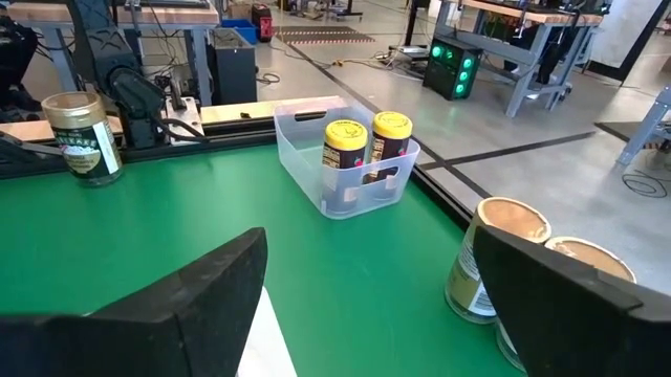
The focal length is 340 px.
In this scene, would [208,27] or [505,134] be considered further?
[505,134]

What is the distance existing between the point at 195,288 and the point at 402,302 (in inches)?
12.02

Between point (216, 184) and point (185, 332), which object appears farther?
point (216, 184)

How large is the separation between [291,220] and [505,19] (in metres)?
3.452

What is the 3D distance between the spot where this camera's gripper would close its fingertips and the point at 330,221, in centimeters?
32.3

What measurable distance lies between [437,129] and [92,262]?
2598 mm

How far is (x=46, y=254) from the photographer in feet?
1.160

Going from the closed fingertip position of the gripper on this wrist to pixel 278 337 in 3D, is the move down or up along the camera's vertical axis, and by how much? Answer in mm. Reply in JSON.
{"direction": "down", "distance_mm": 115}

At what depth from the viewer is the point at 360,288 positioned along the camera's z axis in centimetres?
35.0

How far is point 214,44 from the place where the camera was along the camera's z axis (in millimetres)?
2072

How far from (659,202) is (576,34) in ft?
5.349

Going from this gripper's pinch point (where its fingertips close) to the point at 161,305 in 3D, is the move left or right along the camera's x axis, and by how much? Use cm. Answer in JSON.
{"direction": "left", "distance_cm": 4.1}

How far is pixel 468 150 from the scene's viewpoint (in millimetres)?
2408

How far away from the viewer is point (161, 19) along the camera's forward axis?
60.27 inches

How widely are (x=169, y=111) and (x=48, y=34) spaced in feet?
4.465

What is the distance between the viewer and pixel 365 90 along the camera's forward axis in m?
3.235

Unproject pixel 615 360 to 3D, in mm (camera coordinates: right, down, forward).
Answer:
(49, 31, 59)

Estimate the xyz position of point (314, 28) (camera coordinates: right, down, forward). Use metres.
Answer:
(-0.300, -2.326, 4.996)

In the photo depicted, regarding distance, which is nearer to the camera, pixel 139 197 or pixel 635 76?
pixel 139 197

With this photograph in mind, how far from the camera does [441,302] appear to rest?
34.3 centimetres

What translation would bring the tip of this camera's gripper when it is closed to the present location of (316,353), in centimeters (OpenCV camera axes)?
(-2.6, 12.5, 18.1)

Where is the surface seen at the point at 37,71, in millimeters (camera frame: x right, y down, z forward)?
(-2234, -860, 2529)

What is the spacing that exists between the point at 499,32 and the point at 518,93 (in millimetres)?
660

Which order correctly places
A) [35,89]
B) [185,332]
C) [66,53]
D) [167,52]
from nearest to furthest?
[185,332], [66,53], [35,89], [167,52]

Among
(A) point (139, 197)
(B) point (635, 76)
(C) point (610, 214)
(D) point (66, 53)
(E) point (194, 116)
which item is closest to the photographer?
(A) point (139, 197)

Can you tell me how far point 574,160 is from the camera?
243.0 centimetres

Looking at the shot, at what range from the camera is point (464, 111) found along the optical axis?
301.8cm
